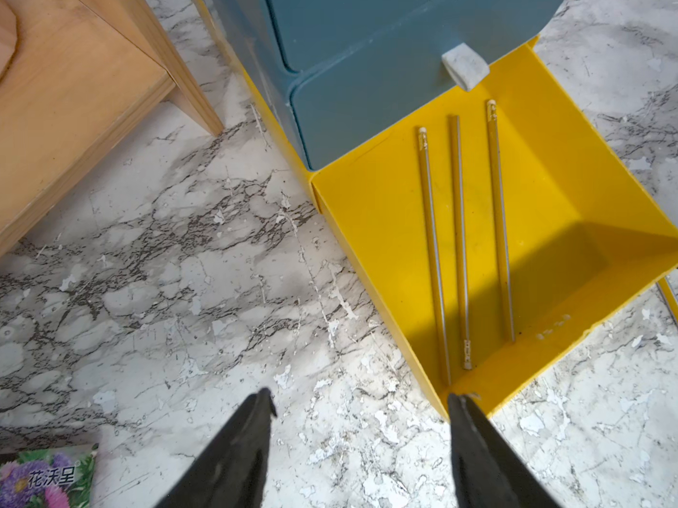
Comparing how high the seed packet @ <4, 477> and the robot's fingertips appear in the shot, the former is lower.
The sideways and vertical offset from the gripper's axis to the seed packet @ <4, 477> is 21.8cm to the left and 13.2cm down.
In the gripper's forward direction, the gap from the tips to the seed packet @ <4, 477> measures 5.1cm.
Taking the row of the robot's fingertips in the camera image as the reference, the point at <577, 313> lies above it.
